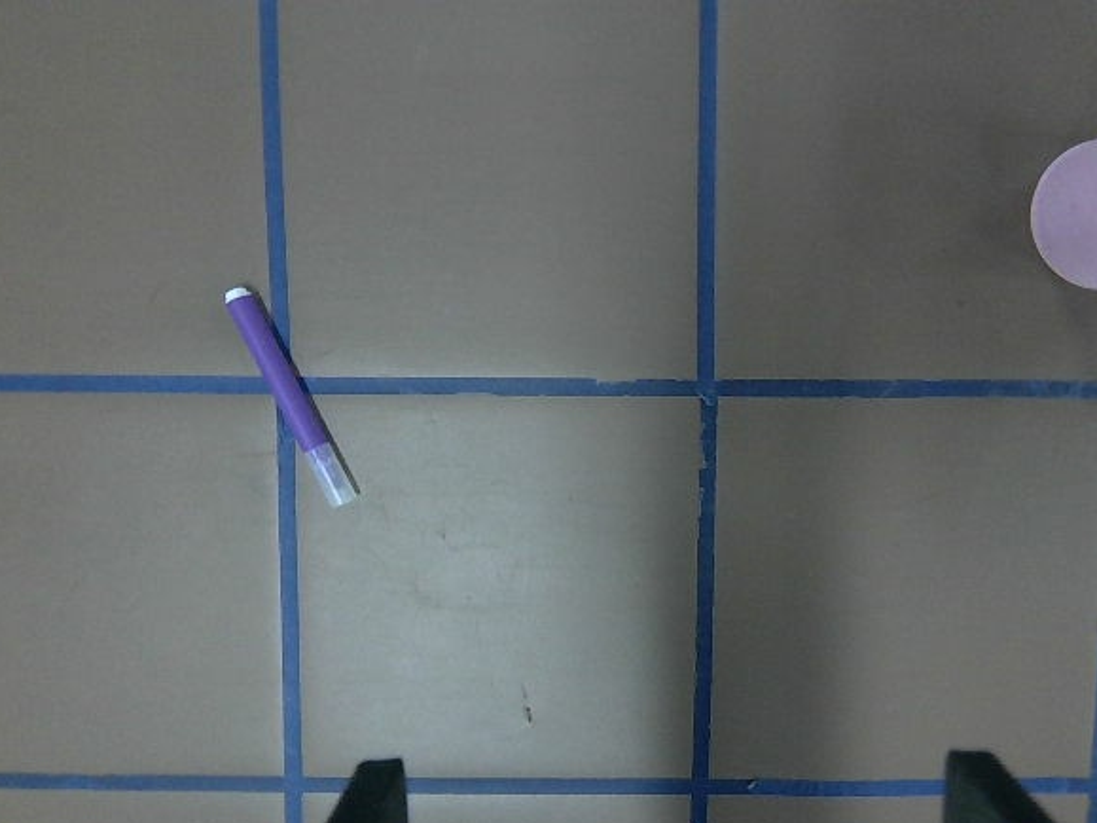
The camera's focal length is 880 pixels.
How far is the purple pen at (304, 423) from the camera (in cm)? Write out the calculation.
True span ≈ 13.4 cm
Endpoints: (235, 289), (346, 503)
Span in the image = √((346 - 235)² + (503 - 289)²) = 241 px
Depth = focal length × true span / span in the image = 880 × 13.4 / 241 = 48.9 cm
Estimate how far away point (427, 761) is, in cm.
52.8
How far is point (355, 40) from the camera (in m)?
0.483
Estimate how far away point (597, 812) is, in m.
0.533
